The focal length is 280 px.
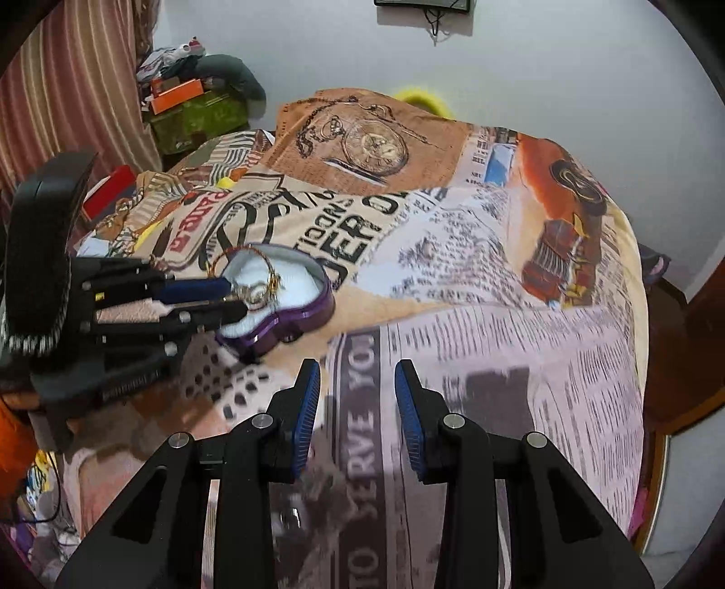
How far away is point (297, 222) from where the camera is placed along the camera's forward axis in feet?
0.96

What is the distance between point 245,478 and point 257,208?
31.8 cm

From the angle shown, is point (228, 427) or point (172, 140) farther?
point (172, 140)

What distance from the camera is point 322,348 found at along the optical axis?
19.1cm

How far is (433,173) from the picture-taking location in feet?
1.57

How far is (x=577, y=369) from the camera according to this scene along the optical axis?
0.585ft

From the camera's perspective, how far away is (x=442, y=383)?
0.17 m

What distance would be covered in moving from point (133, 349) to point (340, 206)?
0.25m

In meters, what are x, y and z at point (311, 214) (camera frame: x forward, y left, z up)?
(0.298, 0.046, 0.094)

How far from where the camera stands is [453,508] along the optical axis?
0.05m

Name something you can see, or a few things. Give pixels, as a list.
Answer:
- striped curtain [68, 90]

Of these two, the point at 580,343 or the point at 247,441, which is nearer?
the point at 247,441

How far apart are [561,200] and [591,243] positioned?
10.4cm

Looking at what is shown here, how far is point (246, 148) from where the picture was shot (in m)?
0.84

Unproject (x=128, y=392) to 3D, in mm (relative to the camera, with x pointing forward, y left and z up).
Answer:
(91, 102, -42)

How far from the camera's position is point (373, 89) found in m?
1.07

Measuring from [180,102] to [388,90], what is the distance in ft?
3.44

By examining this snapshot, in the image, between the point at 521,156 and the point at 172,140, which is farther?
the point at 172,140
